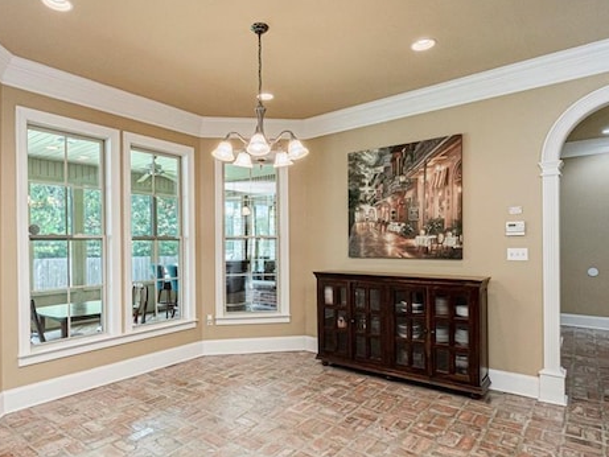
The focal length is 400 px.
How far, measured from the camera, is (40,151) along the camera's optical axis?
3893mm

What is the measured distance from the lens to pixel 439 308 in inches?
160

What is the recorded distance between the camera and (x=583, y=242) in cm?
717

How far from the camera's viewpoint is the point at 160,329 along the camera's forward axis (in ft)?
15.6

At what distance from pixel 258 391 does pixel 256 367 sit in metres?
0.76

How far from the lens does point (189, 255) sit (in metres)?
5.18

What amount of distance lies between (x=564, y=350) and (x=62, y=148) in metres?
6.78

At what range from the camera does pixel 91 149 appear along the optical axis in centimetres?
430

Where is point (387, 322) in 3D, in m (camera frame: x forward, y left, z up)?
(4.36, -0.89, -1.03)

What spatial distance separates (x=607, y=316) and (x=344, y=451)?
632 cm

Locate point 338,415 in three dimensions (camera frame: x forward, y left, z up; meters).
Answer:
(3.44, -0.29, -1.63)

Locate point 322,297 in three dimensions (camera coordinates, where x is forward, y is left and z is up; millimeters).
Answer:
(4916, -219, -859)

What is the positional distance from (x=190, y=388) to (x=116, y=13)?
11.2ft

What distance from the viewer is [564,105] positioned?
3916 millimetres

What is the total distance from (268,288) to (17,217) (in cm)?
309

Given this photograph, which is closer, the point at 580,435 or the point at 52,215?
the point at 580,435

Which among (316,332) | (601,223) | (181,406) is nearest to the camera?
(181,406)

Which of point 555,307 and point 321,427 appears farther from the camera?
point 555,307

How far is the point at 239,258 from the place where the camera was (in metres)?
5.53

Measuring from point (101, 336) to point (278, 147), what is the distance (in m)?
3.20

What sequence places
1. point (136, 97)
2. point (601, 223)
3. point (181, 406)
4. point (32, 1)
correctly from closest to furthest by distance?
point (32, 1) < point (181, 406) < point (136, 97) < point (601, 223)

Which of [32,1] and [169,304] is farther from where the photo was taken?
[169,304]

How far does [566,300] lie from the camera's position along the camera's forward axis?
7365 mm
